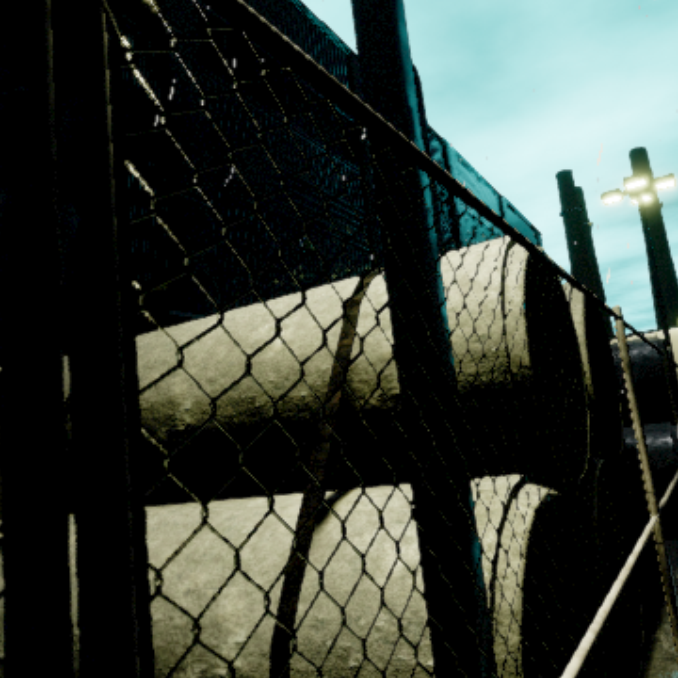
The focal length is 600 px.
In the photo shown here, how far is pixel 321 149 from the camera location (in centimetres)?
1763

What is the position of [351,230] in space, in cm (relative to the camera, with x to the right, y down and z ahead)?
(45, -325, 1824)

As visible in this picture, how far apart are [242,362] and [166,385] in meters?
0.84

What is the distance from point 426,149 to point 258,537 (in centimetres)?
1896

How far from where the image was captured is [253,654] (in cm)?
333

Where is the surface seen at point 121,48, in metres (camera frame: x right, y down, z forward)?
(-0.29, -0.40, 0.86)

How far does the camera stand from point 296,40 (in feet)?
57.8

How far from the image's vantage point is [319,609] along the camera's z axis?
3.24 metres

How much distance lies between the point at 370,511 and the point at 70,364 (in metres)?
3.18

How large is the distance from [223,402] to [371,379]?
1.38m

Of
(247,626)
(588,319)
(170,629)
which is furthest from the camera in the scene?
(588,319)

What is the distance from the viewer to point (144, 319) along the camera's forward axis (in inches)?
440

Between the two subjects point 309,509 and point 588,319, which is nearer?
point 309,509

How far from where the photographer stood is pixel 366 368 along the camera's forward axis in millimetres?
4254

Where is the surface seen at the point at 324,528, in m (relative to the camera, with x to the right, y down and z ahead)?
(-0.07, 1.15, 3.68)

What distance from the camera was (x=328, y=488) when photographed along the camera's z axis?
185 inches

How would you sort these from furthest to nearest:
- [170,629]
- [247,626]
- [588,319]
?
[588,319], [170,629], [247,626]

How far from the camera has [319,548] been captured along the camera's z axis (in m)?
3.54

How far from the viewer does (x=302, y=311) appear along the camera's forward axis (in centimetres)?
492

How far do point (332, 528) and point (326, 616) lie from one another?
553 mm

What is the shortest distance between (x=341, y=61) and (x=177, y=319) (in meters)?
12.3

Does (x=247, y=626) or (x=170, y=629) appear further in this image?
(x=170, y=629)
